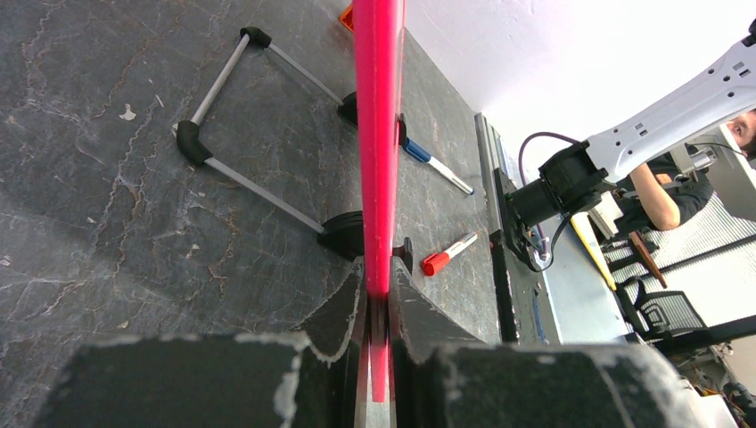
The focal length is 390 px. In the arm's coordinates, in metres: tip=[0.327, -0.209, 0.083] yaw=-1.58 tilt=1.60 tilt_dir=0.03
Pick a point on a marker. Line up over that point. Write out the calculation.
Marker: at (437, 260)
Spot straight below the gripper: (267, 332)
Error right in the image ≈ 0.144 m
Error up in the image ≈ 0.114 m
Image right, in the arm's axes = (cos(yaw), sin(yaw)) = (cos(-1.58), sin(-1.58)) = (-0.009, -1.000)
Image up, in the arm's axes = (-sin(yaw), cos(yaw)) = (1.000, -0.009)
Move = error right × image right + error up × image up = 0.144 × (-0.009, -1.000) + 0.114 × (1.000, -0.009) = (0.113, -0.145) m
Goal = tip + move = (0.327, -0.209) + (0.113, -0.145) = (0.440, -0.354) m
Length of the move = √(0.113² + (-0.145)²) = 0.184 m
Lined up before the move (within 0.02 m)? 0.184 ≥ 0.02, so no
